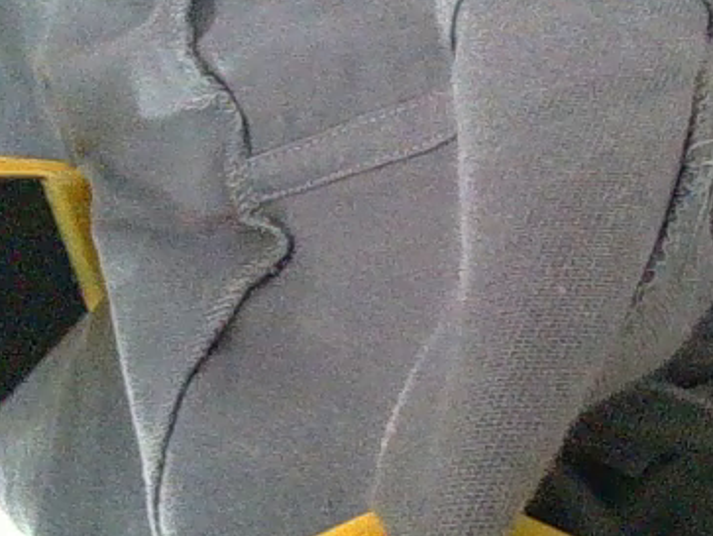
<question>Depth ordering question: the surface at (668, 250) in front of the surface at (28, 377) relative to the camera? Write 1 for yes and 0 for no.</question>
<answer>1</answer>
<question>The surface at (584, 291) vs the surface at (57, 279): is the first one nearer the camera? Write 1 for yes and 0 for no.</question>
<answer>1</answer>
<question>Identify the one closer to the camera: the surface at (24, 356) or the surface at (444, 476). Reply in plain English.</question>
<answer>The surface at (444, 476) is closer to the camera.</answer>
